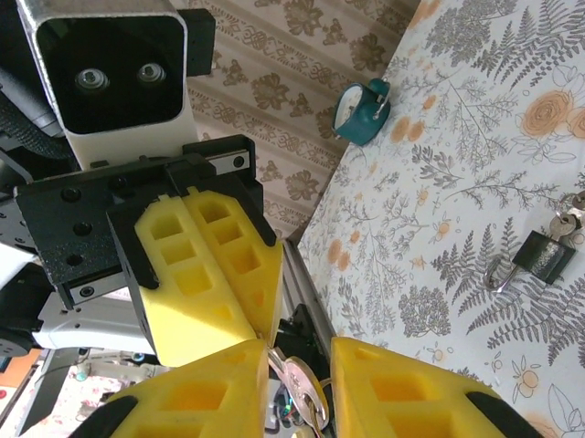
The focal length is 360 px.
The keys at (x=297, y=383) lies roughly 330 mm from the fingertips.
